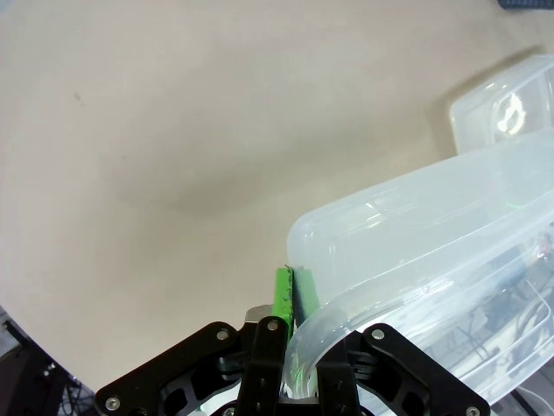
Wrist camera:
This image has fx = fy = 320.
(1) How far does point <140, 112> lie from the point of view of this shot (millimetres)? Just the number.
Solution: 312
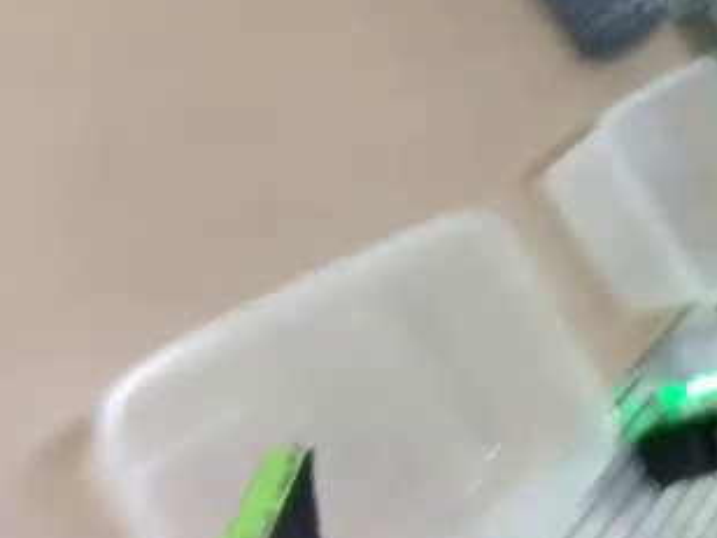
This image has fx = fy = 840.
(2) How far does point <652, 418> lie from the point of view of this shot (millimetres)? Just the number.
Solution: 983
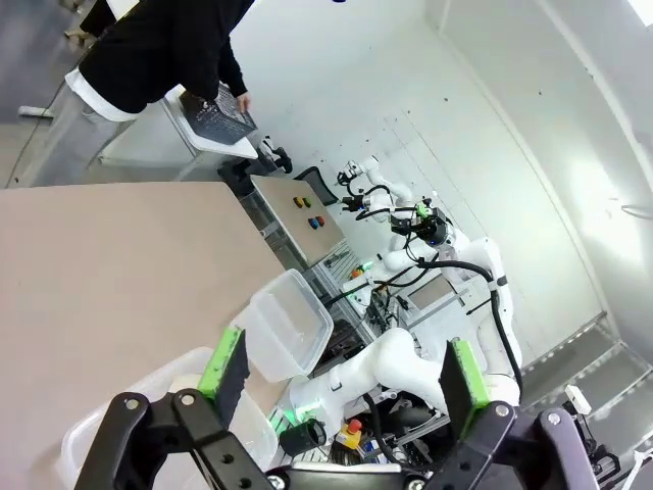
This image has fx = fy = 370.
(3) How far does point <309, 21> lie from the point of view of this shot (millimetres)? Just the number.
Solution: 2013
